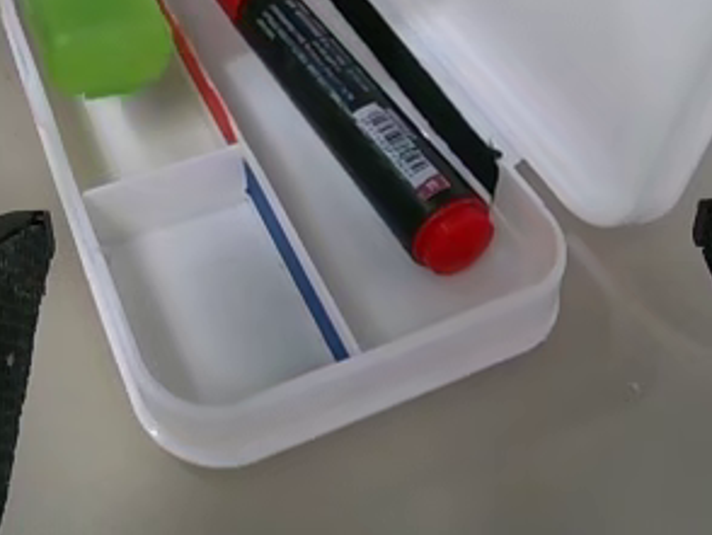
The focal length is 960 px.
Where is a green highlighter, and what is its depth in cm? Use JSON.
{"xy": [98, 25], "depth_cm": 19.5}
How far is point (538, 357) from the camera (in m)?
0.17
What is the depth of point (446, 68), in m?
0.20
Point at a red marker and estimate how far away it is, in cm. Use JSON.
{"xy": [403, 175], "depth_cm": 17.8}
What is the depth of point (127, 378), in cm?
15.4
